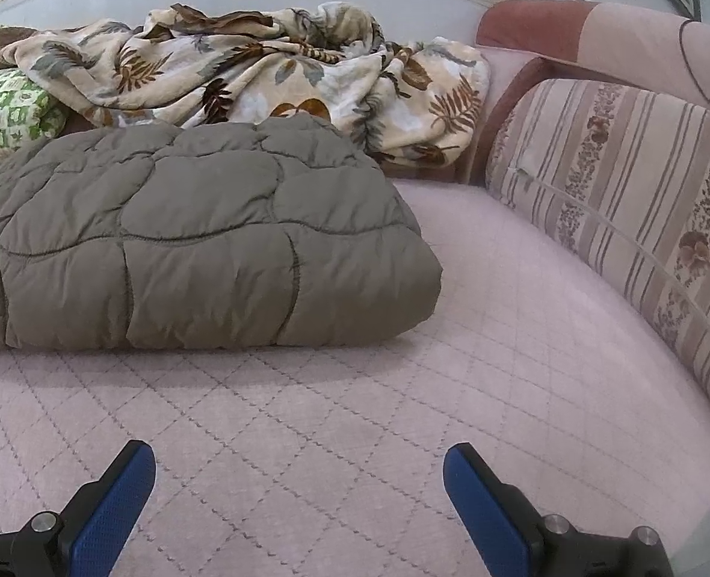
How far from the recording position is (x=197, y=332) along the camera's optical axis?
0.684 feet

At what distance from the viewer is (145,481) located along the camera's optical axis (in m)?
0.084

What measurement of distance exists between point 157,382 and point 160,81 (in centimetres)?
57.9

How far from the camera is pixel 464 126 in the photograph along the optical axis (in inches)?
26.65

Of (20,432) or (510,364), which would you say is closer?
(20,432)

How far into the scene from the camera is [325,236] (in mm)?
227

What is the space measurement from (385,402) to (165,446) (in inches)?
5.45

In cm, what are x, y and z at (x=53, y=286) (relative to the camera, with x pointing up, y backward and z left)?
(0.8, -16.8, 17.8)

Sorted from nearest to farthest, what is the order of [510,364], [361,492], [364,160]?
1. [361,492]
2. [510,364]
3. [364,160]

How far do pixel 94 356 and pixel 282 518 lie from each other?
17.6cm

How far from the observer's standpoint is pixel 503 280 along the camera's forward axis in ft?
1.343

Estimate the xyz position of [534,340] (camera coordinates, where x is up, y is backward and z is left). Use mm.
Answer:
(-43, -319, -170)

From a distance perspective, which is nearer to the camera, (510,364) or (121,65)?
(510,364)

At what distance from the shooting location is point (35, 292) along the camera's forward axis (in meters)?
0.164

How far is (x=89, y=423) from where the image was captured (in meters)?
0.167

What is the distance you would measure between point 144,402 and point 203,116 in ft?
1.731

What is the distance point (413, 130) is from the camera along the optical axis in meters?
0.646
